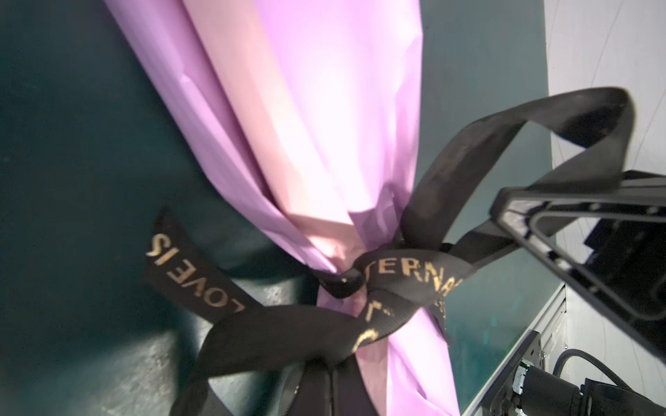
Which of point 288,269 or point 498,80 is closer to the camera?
point 288,269

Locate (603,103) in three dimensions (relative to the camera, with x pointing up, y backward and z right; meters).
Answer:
(0.040, -0.100, 0.117)

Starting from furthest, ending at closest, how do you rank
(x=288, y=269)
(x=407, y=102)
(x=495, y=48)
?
(x=495, y=48) > (x=288, y=269) > (x=407, y=102)

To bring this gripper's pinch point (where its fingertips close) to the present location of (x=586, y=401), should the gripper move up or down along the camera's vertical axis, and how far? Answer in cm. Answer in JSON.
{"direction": "down", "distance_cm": 18.9}

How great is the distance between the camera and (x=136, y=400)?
0.355 ft

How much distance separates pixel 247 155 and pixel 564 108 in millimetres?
143

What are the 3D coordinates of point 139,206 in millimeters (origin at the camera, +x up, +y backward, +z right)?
(-1, -109, -89)

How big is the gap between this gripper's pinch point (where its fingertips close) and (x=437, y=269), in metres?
0.058

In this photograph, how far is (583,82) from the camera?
1.505ft

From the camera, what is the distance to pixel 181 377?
0.389ft

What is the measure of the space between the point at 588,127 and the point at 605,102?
1.0 cm

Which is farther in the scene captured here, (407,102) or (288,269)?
(288,269)

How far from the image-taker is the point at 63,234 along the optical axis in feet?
0.312

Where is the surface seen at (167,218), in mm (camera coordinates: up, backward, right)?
(-7, -114, -79)

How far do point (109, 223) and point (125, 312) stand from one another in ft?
0.126

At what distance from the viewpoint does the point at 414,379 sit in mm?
168

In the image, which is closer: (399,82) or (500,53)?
(399,82)

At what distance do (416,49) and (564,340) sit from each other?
71.7 cm

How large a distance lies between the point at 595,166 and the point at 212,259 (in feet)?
0.601

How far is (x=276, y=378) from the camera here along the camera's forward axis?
5.79 inches

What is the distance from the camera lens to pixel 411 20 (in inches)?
4.54

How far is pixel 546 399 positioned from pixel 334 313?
0.429m

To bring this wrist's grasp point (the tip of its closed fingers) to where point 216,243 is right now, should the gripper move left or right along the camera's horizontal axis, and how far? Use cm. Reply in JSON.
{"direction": "left", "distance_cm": 6.1}

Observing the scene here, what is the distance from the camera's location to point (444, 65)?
0.830 feet

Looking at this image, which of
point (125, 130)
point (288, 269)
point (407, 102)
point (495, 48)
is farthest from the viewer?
point (495, 48)

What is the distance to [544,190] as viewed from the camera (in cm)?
10.5

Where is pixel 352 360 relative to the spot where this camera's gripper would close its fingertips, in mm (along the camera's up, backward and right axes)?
(5, 21, 8)
